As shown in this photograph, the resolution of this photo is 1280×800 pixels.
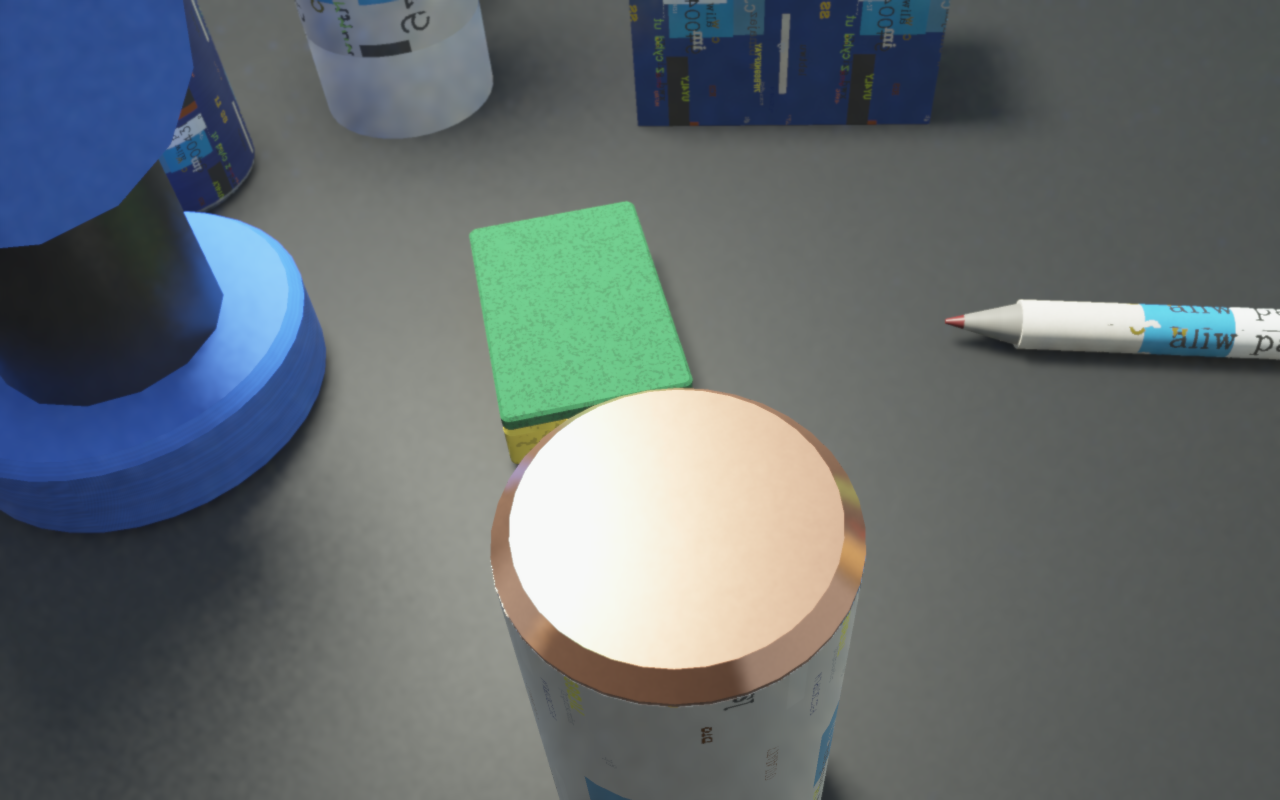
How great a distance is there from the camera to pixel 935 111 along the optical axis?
0.464 metres

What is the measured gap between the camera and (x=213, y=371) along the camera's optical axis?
338 mm

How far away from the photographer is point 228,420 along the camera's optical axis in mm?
331

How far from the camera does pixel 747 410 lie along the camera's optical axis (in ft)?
0.662

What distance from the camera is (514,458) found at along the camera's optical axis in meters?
0.347

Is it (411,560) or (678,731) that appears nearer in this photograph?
(678,731)

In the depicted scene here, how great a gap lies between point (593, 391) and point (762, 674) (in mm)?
177

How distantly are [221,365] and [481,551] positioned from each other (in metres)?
0.101

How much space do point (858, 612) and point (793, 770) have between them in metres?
0.109

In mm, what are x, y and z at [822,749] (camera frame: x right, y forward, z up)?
(37, 218, -71)

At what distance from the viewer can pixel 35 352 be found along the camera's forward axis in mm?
314

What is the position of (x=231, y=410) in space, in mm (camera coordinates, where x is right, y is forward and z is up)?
(-125, 331, -3)

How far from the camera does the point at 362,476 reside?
1.154 feet

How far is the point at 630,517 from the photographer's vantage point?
7.38 inches

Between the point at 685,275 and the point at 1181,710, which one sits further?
the point at 685,275

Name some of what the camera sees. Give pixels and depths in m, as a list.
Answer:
- sponge (572, 318): 0.359 m

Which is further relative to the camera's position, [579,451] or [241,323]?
[241,323]

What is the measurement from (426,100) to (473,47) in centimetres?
3.1
